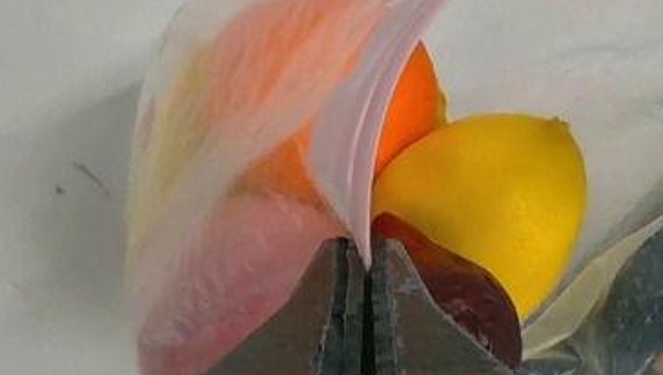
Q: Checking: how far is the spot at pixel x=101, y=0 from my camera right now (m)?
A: Around 0.436m
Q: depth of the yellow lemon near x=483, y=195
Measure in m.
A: Around 0.214m
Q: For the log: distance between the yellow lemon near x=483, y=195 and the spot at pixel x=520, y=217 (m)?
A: Around 0.012m
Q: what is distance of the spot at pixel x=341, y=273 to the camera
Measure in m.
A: Around 0.121m
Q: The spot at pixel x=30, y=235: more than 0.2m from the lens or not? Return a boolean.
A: True
